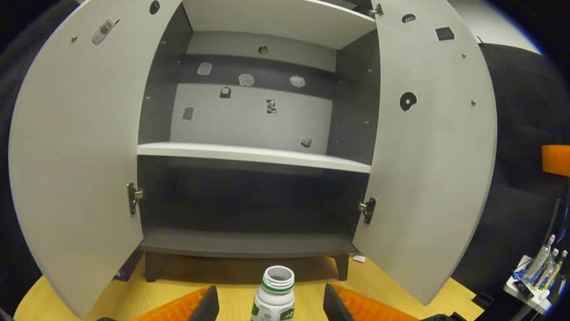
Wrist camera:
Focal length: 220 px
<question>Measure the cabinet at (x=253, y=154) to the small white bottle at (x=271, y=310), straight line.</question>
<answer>around 10.7 inches</answer>
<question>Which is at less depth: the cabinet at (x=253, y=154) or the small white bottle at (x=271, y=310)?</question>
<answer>the small white bottle</answer>
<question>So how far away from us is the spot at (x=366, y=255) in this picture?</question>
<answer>around 14.4 inches</answer>
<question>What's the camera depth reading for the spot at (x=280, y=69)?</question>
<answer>around 24.5 inches</answer>
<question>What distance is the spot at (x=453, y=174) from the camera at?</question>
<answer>around 8.9 inches</answer>
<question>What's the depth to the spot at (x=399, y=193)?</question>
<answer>around 12.9 inches</answer>
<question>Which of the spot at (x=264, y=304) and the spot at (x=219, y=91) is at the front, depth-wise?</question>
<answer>the spot at (x=264, y=304)</answer>
